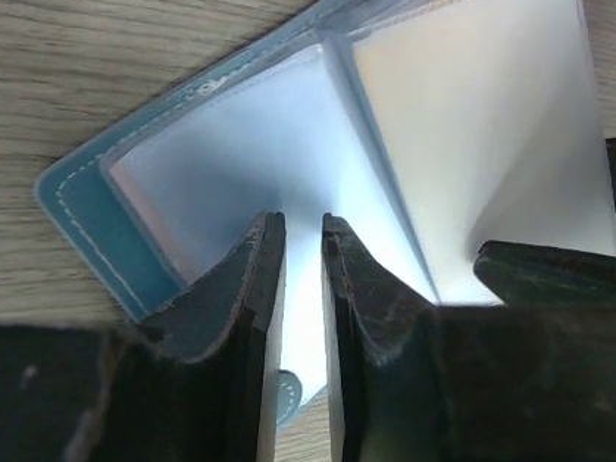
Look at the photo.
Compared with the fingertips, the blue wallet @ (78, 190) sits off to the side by 4.9 centimeters to the left.
